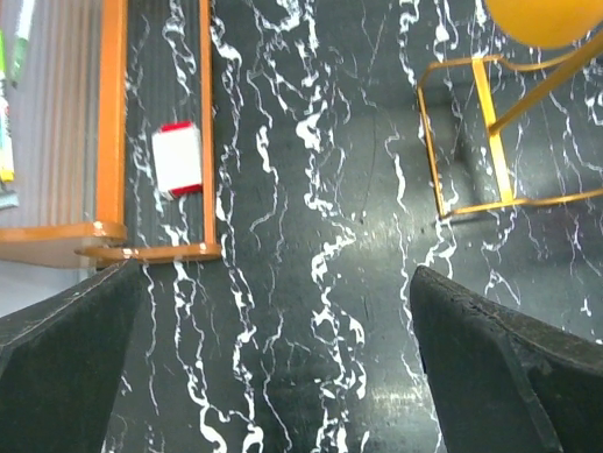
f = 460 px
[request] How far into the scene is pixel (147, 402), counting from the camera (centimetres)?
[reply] 47.6
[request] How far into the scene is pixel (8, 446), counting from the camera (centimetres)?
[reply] 7.7
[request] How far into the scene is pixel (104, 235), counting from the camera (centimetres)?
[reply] 32.7
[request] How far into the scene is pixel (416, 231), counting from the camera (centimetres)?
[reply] 48.4
